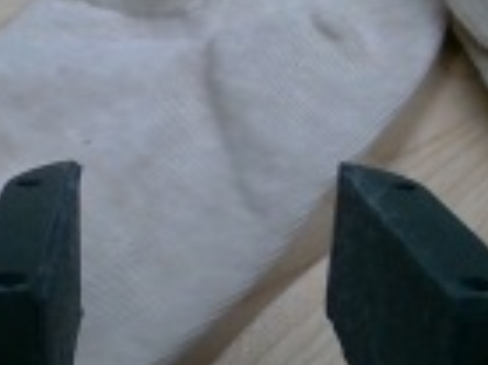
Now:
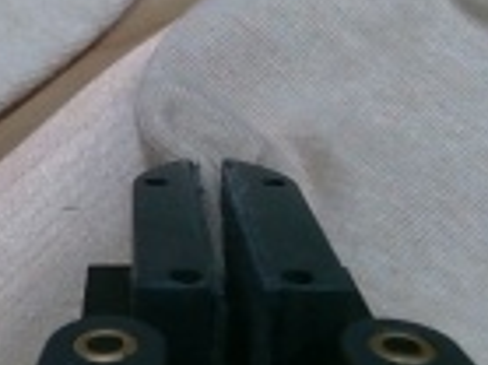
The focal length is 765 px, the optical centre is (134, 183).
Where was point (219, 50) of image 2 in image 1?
hidden
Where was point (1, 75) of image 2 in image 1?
[164, 333]
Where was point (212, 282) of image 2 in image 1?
on the gripper
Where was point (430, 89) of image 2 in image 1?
out of view
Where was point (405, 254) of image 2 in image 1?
out of view
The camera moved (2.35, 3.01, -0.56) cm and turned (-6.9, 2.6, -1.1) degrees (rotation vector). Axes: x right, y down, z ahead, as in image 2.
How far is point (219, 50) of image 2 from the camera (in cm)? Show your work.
In image 1: hidden, so can't triangulate
Estimated depth ≈ 13.0 cm
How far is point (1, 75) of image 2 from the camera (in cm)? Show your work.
In image 1: (164, 333)
Lens distortion: small
Without the rotation = (164, 333) rotated by (6.9, -2.6, 1.1) degrees = (127, 239)
Shift in y = 239 - 75 = 164 px
Pixels from centre = 239 - 183 = 56 px
Depth = (focal length * move down - pixels from centre * move ahead) / shift = (765 * 3.01 - 56 * (-0.56)) / 164 = (2302.65 - (-31.36)) / 164 = 2334.01 / 164 = 14.2 cm
